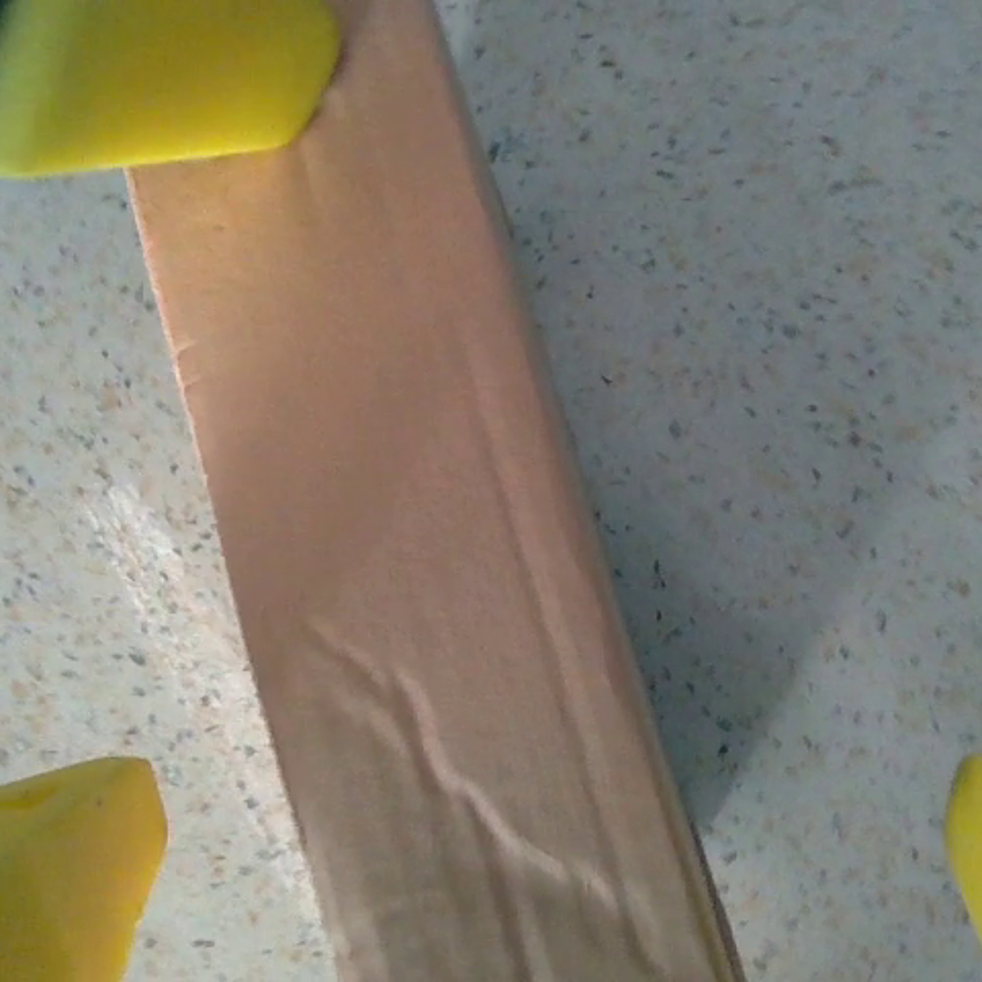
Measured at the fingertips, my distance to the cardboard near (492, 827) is 0.8cm.
